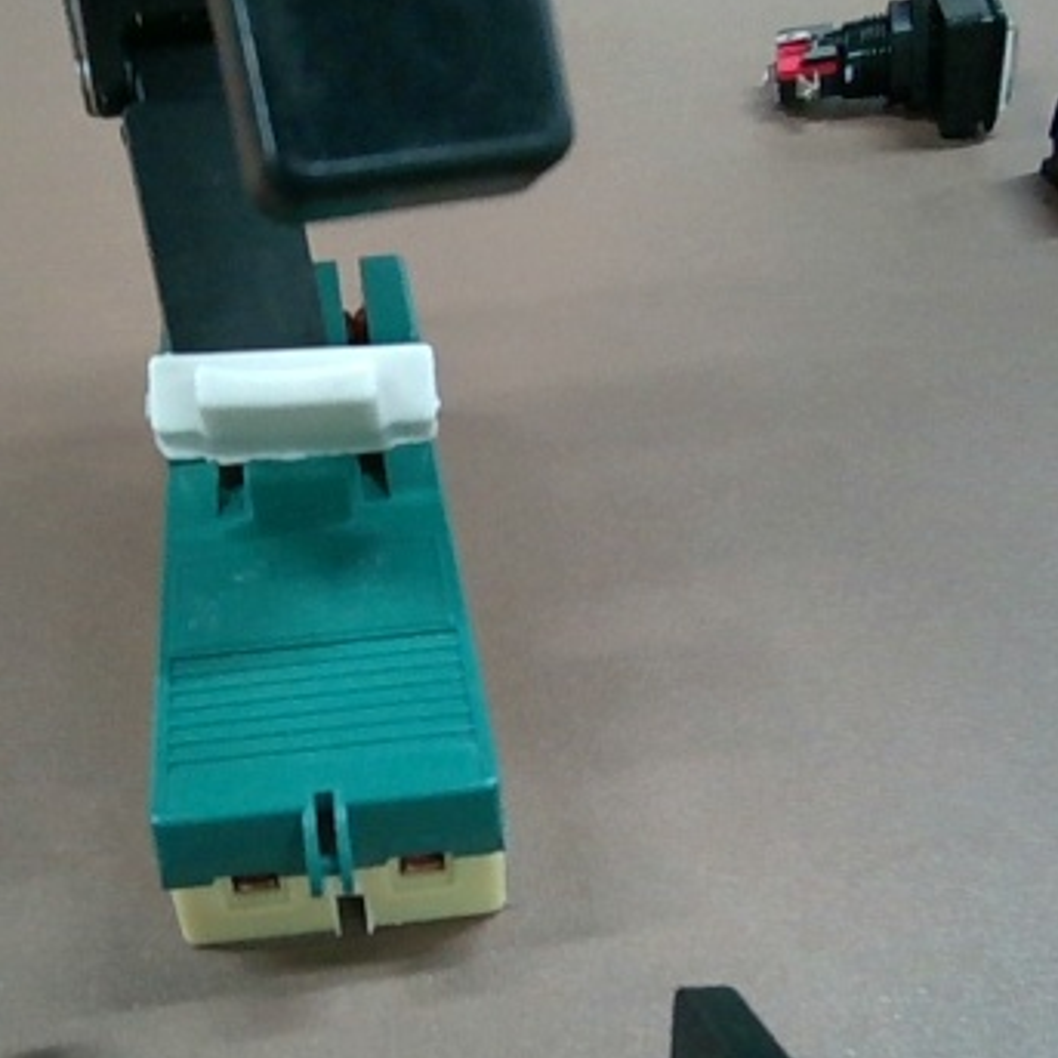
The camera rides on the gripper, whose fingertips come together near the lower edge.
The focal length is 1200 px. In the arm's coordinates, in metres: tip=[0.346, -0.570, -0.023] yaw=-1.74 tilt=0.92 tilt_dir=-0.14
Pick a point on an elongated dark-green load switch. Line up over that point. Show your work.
Elongated dark-green load switch: pixel (319, 701)
Spot straight below the gripper: (326, 1045)
Error right in the picture ≈ 0.002 m
Error up in the picture ≈ 0.026 m
Picture right, in the arm's axes = (cos(yaw), sin(yaw)) = (cos(-1.74), sin(-1.74)) = (-0.168, -0.986)
Picture up, in the arm's axes = (-sin(yaw), cos(yaw)) = (0.986, -0.168)
Move = error right × picture right + error up × picture up = 0.002 × (-0.168, -0.986) + 0.026 × (0.986, -0.168) = (0.025, -0.006) m
Target = tip + move = (0.346, -0.570) + (0.025, -0.006) = (0.371, -0.576) m
Length of the move = √(0.025² + (-0.006)²) = 0.026 m
Lined up before moving (within 0.02 m)? 0.026 ≥ 0.02, so no
